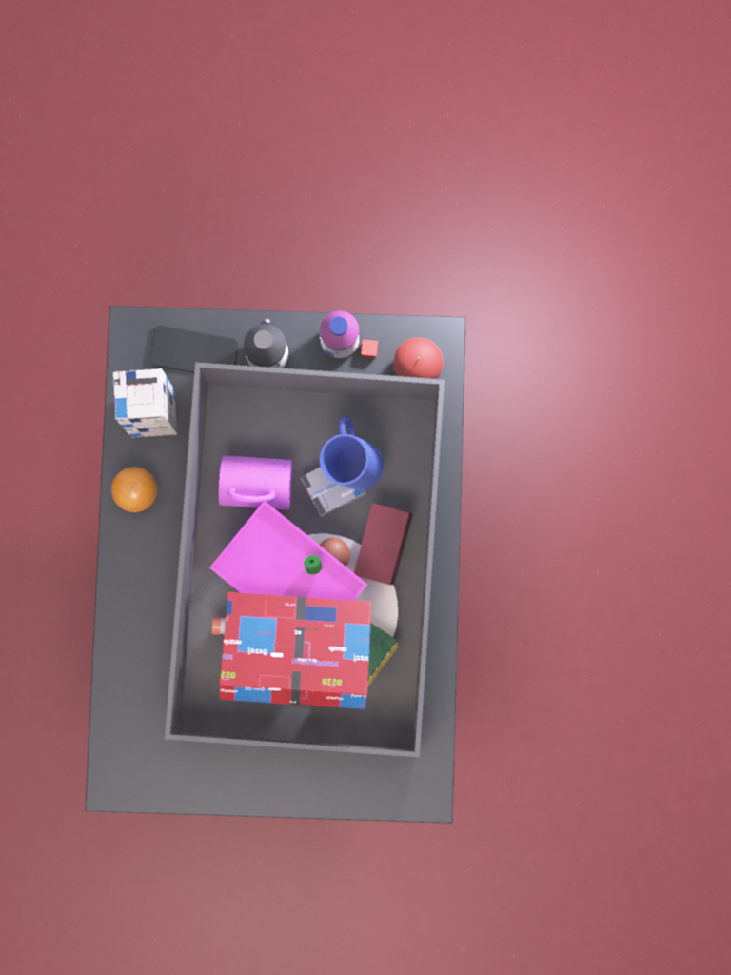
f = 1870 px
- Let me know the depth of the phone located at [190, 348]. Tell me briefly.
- Roughly 3.17 m from the viewpoint.
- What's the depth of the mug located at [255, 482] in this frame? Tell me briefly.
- 3.07 m.
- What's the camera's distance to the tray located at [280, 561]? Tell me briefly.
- Close to 3.02 m.
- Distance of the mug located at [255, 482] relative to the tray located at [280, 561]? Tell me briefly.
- My estimate is 0.14 m.
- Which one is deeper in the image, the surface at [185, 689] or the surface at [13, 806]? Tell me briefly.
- That's the surface at [13, 806].
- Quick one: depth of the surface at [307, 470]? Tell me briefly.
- 3.15 m or so.
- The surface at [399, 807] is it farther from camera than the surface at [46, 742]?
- no
